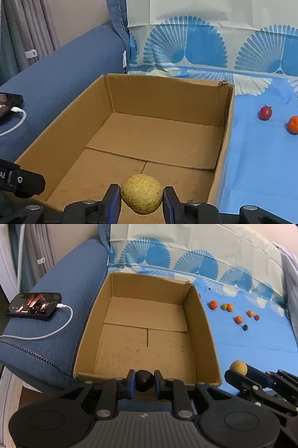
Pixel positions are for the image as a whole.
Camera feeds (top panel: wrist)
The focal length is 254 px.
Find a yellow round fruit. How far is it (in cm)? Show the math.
Position in the image: (140, 193)
Endpoints: (126, 178), (158, 207)
Apparent size = √((158 - 126)² + (207 - 178)²) = 43 px
Real size ≈ 2.4 cm
Depth = focal length · real size / apparent size = 254 · 2.4 / 43 = 14.2 cm
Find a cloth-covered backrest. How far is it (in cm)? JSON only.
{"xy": [263, 18], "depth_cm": 62.2}
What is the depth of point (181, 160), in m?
0.45
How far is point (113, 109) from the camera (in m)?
0.60
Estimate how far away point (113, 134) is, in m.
0.54
